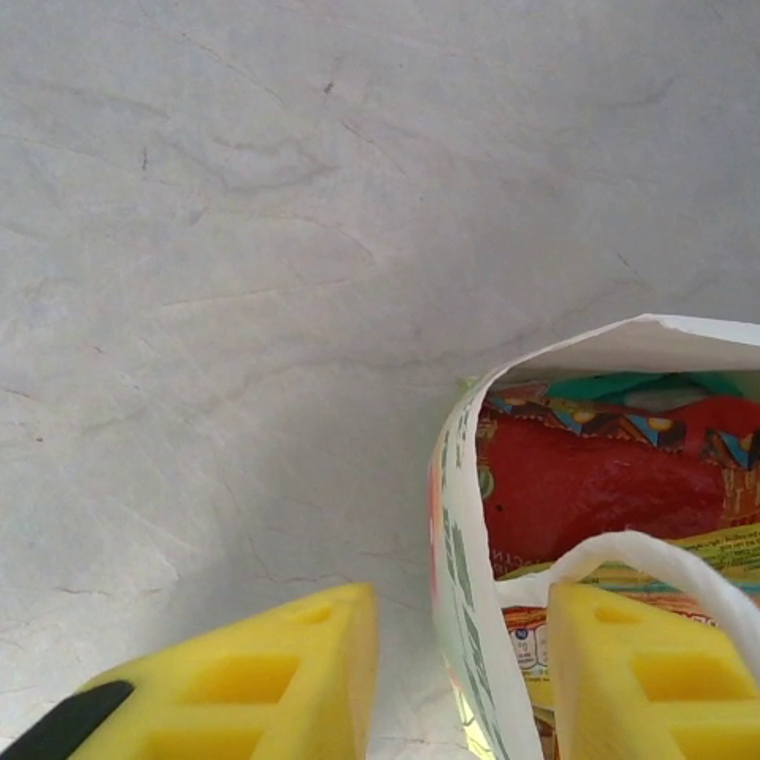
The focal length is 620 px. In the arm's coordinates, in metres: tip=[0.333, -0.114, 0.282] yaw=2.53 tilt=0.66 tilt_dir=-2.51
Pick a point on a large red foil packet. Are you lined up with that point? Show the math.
Large red foil packet: pixel (594, 483)
Going straight down, the gripper lands at: (342, 523)
Offset right in the picture ≈ 0.079 m
Offset up in the picture ≈ 0.020 m
Picture right, in the arm's axes = (cos(yaw), sin(yaw)) = (cos(2.53), sin(2.53)) = (-0.819, 0.574)
Picture up, in the arm's axes = (-sin(yaw), cos(yaw)) = (-0.574, -0.819)
Move = offset right × picture right + offset up × picture up = 0.079 × (-0.819, 0.574) + 0.020 × (-0.574, -0.819) = (-0.076, 0.029) m
Target = tip + move = (0.333, -0.114) + (-0.076, 0.029) = (0.257, -0.085) m
Length of the move = √((-0.076)² + 0.029²) = 0.081 m
Lined up (within 0.02 m)? 0.081 ≥ 0.02, so no
